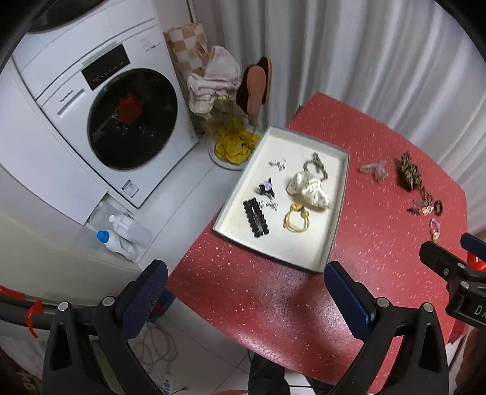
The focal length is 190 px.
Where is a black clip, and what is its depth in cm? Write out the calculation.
Location: (255, 217)
Opposite edges: (249, 199), (262, 236)
Apparent span = sqrt((262 - 249)^2 + (236 - 199)^2) = 39 px
Real span ≈ 7.9 cm
Distance from the camera = focal length * real span / apparent span = 190 * 7.9 / 39 = 38.5 cm
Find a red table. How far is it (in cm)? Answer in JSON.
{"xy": [379, 257], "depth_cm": 30.8}
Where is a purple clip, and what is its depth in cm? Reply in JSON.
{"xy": [267, 187], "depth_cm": 36.2}
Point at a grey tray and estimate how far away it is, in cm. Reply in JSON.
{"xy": [337, 208], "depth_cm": 34.2}
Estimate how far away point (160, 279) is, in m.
0.094
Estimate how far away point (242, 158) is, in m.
1.098
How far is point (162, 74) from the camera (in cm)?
63.1
